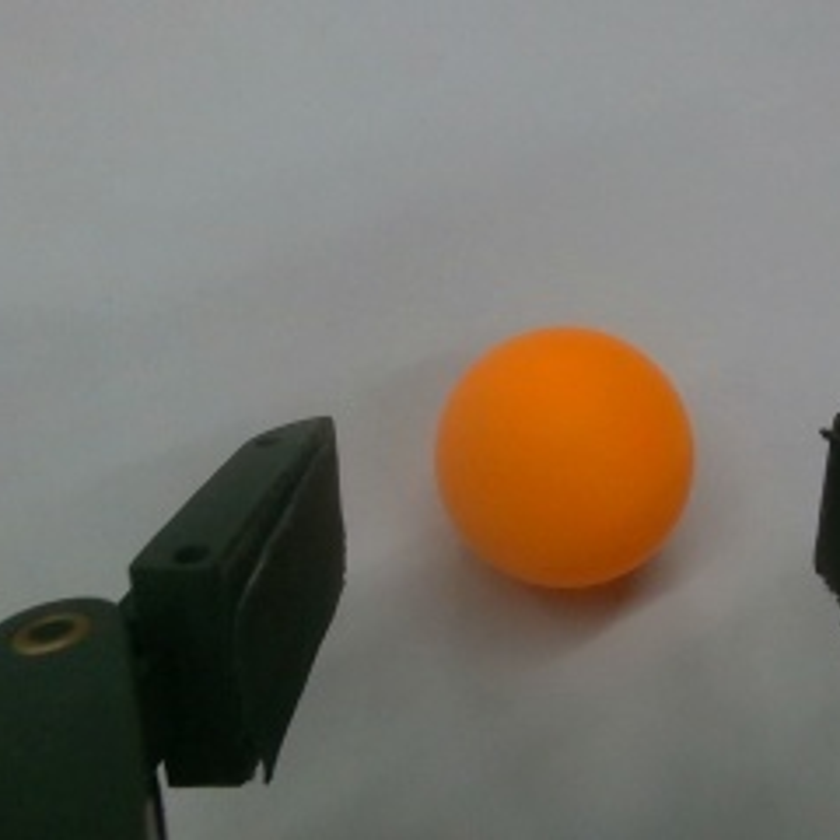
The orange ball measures 4 cm across.
